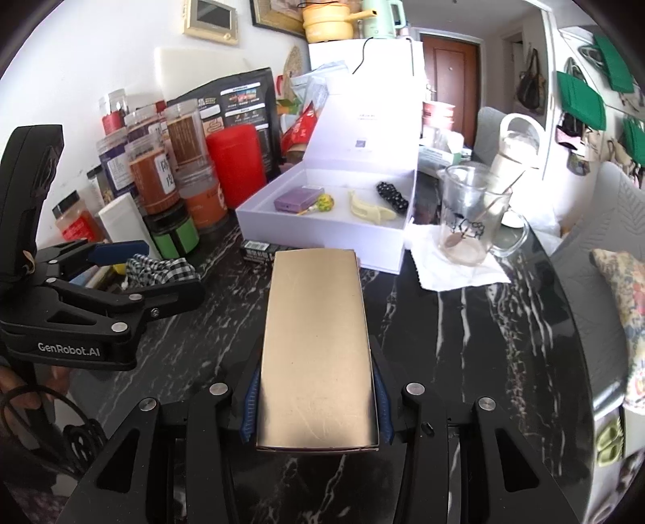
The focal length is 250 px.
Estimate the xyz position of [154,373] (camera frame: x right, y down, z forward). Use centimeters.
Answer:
(-17.1, 10.4, 20.5)

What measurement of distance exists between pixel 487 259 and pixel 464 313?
112 millimetres

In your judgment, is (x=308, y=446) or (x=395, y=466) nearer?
(x=308, y=446)

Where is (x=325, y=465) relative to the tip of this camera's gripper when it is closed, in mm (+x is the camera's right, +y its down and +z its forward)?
(5, 102, 13)

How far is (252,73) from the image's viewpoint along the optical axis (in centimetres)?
39.1

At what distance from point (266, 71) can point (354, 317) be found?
554 millimetres

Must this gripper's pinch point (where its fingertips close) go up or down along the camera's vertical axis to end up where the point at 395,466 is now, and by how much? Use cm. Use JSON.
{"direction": "down", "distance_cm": 10.3}

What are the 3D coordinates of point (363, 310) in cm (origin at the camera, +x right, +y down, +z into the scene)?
(2.1, 1.6, 11.2)

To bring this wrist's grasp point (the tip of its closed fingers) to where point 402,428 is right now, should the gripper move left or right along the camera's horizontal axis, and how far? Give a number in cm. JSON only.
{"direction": "right", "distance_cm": 2.6}

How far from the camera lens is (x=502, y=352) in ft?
0.61

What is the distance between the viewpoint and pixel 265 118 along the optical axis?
1.467ft

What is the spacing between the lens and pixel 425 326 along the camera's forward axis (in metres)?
0.22

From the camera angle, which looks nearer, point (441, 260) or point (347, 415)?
point (347, 415)

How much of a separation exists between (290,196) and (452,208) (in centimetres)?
26.7

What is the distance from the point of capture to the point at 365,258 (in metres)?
0.29

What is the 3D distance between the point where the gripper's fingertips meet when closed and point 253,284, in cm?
18.2

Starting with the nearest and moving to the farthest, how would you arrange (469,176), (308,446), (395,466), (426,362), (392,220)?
(308,446) → (395,466) → (426,362) → (469,176) → (392,220)

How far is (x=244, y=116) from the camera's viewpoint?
0.44 metres

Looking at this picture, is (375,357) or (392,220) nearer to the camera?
(375,357)

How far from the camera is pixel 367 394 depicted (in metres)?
0.09

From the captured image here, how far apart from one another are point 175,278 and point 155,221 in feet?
0.81

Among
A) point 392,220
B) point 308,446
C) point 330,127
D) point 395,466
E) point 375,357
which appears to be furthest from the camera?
point 330,127

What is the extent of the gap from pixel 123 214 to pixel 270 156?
1.136 ft

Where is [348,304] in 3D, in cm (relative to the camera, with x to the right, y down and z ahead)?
(1.4, 1.4, 11.3)

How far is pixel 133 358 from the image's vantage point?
76 mm

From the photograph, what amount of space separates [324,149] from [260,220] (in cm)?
24.4

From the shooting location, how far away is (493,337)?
200mm
